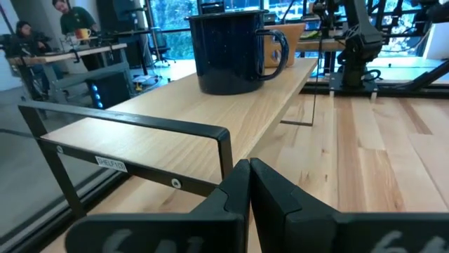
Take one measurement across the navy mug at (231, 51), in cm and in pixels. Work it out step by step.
Real size ≈ 10.8 cm
Edge pixels: (194, 58), (287, 42)
Apparent size = √((287 − 194)² + (58 − 42)²) = 94 px
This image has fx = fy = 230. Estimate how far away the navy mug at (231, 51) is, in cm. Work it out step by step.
Distance = focal length × real size / apparent size = 230 × 10.8 / 94 = 26.4 cm
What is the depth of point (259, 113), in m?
0.215
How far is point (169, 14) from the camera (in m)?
4.318
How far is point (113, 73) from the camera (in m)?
2.896
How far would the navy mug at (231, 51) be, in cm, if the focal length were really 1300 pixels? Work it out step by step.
Distance = focal length × real size / apparent size = 1300 × 10.8 / 94 = 149.4 cm
